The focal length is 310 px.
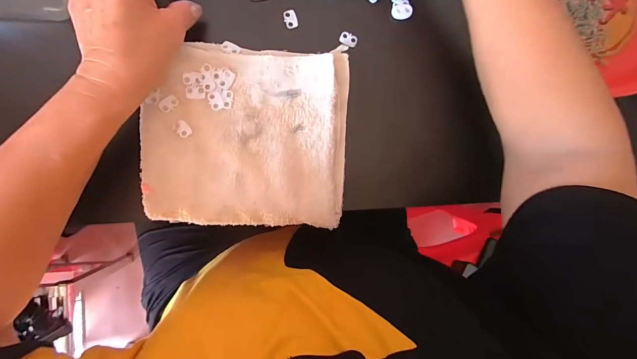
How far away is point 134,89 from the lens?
0.248 metres

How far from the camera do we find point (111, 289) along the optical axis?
0.977 m

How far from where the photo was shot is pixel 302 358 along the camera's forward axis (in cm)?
22.8

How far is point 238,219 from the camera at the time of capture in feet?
1.006

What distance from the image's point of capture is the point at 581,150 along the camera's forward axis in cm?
24.7

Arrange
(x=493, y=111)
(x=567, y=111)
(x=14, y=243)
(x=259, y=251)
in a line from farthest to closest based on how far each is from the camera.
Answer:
(x=259, y=251)
(x=493, y=111)
(x=567, y=111)
(x=14, y=243)

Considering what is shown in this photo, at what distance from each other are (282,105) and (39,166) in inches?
7.78

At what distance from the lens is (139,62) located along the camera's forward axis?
0.242 meters

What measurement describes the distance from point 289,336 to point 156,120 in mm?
228

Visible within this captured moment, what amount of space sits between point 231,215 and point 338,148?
0.125 m

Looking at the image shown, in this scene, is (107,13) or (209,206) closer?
(107,13)

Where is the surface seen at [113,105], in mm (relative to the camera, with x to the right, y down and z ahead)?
(-155, -56, 238)

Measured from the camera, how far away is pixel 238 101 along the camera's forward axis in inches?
12.22

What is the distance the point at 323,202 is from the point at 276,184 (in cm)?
5.0

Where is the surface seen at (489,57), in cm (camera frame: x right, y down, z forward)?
(15.3, -10.9, 28.0)

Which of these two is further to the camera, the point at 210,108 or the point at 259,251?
the point at 259,251

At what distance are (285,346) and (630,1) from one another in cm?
51.5

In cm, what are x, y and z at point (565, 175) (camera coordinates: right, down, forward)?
(20.2, -0.3, 25.7)

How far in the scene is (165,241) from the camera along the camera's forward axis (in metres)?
0.483

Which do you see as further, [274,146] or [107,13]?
[274,146]

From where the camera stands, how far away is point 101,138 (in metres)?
0.244

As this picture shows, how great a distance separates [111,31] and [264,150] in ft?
0.493

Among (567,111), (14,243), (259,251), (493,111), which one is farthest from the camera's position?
(259,251)
